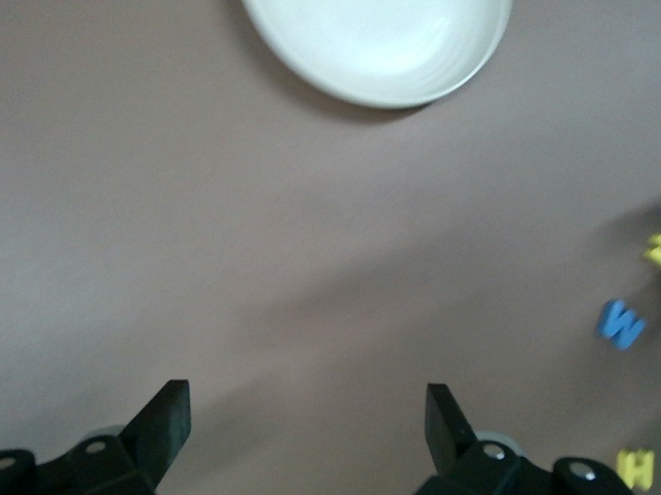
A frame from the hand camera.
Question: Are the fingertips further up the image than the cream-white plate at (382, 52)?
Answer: No

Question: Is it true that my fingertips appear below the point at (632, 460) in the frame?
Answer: No

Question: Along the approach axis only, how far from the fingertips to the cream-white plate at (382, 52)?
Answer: 14.5 cm

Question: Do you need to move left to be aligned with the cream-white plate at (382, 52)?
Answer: No

